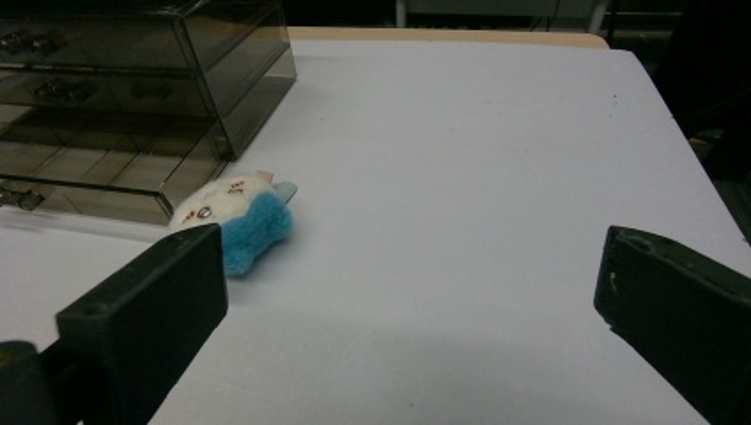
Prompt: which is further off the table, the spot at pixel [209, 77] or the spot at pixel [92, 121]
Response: the spot at pixel [209, 77]

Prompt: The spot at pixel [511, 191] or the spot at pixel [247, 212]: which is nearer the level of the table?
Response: the spot at pixel [511, 191]

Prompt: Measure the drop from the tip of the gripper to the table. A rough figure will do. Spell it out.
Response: eight centimetres

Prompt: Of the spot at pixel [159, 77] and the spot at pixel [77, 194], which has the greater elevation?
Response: the spot at pixel [159, 77]

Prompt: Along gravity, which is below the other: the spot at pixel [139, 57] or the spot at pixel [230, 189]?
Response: the spot at pixel [230, 189]

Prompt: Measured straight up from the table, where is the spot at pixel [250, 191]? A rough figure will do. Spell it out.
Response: three centimetres

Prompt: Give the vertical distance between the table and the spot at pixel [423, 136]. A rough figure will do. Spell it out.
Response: zero centimetres

